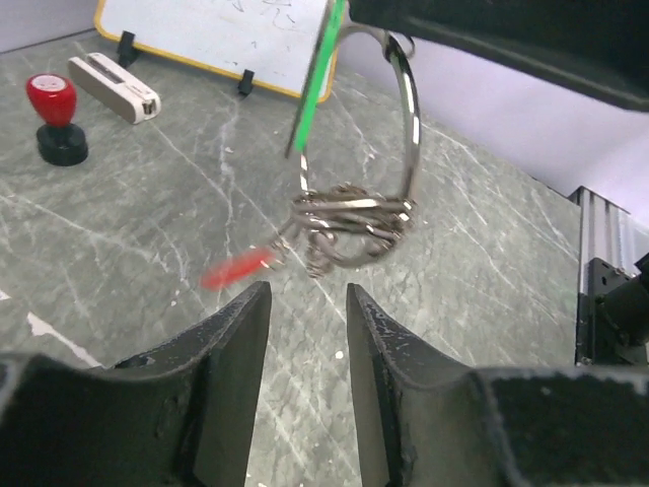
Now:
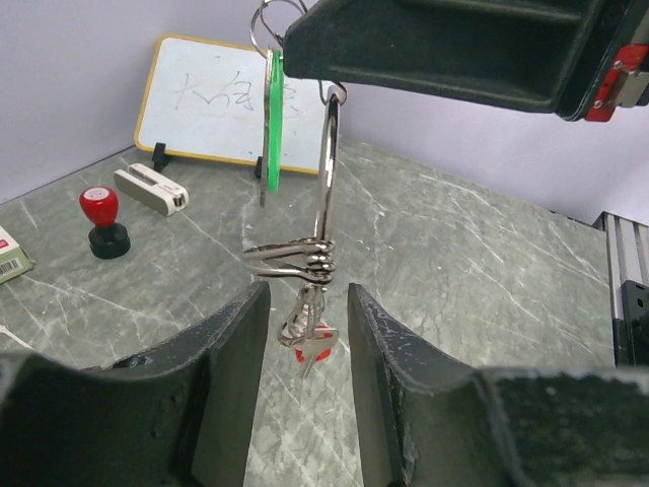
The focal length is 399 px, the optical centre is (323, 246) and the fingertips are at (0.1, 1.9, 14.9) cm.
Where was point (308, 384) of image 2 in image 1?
[287, 332]
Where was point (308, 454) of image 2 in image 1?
[284, 405]
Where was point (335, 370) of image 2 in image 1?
[315, 320]
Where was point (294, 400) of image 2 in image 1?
[272, 348]
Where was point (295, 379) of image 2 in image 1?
[273, 326]
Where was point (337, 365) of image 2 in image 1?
[317, 315]
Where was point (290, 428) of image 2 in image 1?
[266, 377]
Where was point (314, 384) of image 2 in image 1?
[293, 332]
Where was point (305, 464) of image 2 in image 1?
[280, 415]
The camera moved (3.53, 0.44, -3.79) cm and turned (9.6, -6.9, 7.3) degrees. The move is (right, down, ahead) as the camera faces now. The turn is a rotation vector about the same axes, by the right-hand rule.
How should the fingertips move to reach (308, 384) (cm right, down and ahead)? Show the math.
Same point in image 1: (287, 332)
Lens distortion: small
Without the rotation = (287, 332) rotated by (-9.6, 6.9, -7.3) degrees = (351, 406)
Shift in x = 351 − 308 = 43 px
Pixels from centre = 351 − 323 = 28 px
Depth = (focal length × move right − pixels from centre × move ahead) / shift = (399 × 3.53 − 28 × (-3.79)) / 43 = (1408.47 − (-106.12)) / 43 = 1514.59 / 43 = 35.2 cm
Right of the camera = (x − centre x) × depth / focal length = (308 − 323) × 35.2 / 399 = -1.3 cm
Down from the camera = (y − centre y) × depth / focal length = (384 − 246) × 35.2 / 399 = 12.2 cm
From the fingertips = (right, down, depth) − fingertips = (-1.3, 12.2, 35.2) − (0.1, 1.9, 14.9) = (-1.4, 10.3, 20.3) cm
Between the fingers? no
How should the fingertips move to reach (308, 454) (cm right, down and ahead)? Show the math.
Same point in image 1: (284, 405)
Lens distortion: small
Without the rotation = (284, 405) rotated by (-9.6, 6.9, -7.3) degrees = (358, 489)
Shift in x = 358 − 308 = 50 px
Pixels from centre = 358 − 323 = 35 px
Depth = (focal length × move right − pixels from centre × move ahead) / shift = (399 × 3.53 − 35 × (-3.79)) / 50 = (1408.47 − (-132.65)) / 50 = 1541.12 / 50 = 30.8 cm
Right of the camera = (x − centre x) × depth / focal length = (308 − 323) × 30.8 / 399 = -1.2 cm
Down from the camera = (y − centre y) × depth / focal length = (454 − 246) × 30.8 / 399 = 16.1 cm
From the fingertips = (right, down, depth) − fingertips = (-1.2, 16.1, 30.8) − (0.1, 1.9, 14.9) = (-1.3, 14.2, 15.9) cm
Between the fingers? no
